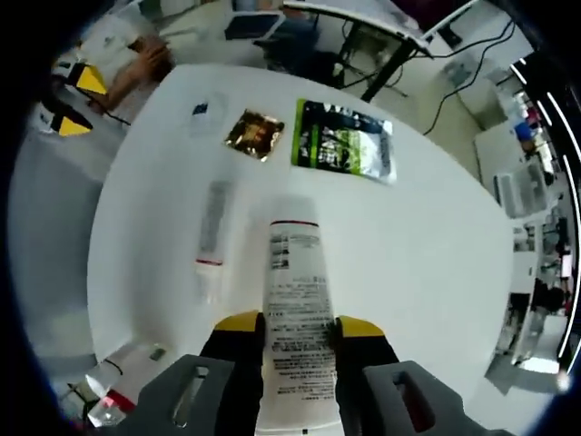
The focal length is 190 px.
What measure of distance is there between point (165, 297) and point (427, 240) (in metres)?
0.381

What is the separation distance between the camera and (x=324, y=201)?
0.231 metres

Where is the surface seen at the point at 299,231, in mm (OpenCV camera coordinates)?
(-2, 3, 144)

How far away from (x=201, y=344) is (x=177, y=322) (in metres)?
0.039

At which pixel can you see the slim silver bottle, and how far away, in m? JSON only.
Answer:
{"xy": [213, 227], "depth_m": 0.175}

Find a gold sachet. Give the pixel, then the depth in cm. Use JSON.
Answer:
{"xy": [253, 133], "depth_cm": 22.0}

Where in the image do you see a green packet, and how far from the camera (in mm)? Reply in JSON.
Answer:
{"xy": [343, 138], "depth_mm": 246}

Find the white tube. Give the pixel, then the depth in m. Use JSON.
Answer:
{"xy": [296, 309], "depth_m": 0.107}

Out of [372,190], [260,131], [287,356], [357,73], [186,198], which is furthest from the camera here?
[357,73]

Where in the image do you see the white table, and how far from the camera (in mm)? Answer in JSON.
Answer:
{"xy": [436, 272], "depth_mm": 267}

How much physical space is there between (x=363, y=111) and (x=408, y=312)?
0.330 meters

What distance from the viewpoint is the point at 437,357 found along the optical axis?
25.8 centimetres

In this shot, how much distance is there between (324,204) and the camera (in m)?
0.231

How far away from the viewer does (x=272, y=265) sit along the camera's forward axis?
0.128 metres

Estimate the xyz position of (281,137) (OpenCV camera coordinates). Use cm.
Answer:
(-2.6, -11.6, 22.8)

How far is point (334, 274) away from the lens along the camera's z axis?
224 mm

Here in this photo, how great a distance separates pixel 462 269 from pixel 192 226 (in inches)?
18.68

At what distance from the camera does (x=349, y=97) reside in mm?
263

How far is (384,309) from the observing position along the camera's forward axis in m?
0.236

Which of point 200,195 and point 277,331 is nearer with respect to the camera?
point 277,331

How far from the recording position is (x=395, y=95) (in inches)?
52.43

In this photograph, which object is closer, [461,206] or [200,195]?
[200,195]
